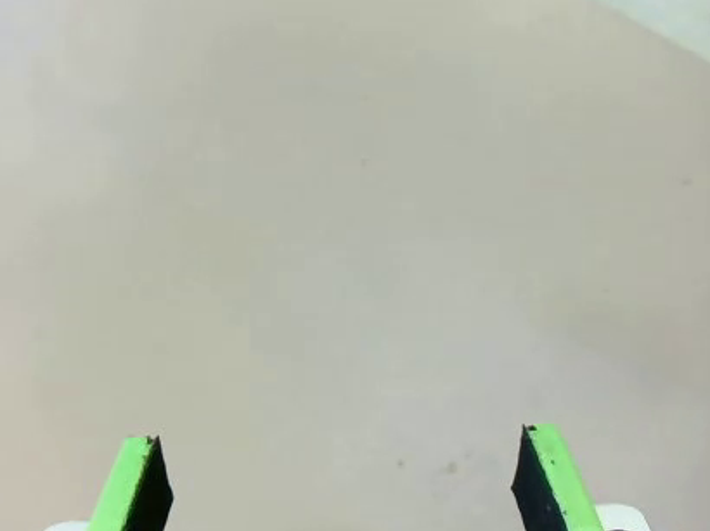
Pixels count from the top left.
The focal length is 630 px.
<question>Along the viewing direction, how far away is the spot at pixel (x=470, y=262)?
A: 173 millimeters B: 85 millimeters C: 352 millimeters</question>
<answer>C</answer>
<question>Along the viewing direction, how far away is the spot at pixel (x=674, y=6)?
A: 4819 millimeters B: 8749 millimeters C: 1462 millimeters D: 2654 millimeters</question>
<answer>C</answer>
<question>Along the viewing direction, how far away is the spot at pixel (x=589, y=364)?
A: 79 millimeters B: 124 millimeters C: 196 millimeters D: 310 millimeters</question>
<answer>D</answer>
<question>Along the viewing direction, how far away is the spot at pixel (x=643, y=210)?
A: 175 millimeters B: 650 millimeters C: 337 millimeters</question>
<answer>C</answer>
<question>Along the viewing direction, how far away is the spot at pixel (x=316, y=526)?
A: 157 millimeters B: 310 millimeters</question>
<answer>B</answer>
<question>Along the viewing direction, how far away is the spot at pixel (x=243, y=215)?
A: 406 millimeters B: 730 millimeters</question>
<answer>A</answer>
